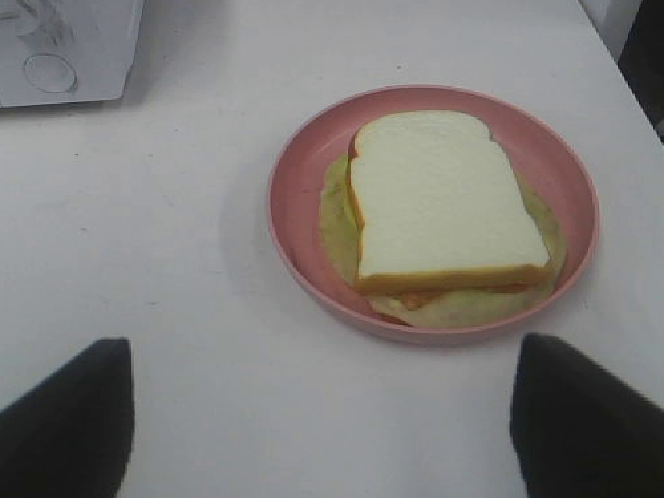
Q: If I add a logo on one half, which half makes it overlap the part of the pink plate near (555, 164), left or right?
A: right
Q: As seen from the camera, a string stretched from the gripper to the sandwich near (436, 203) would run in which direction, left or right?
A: right
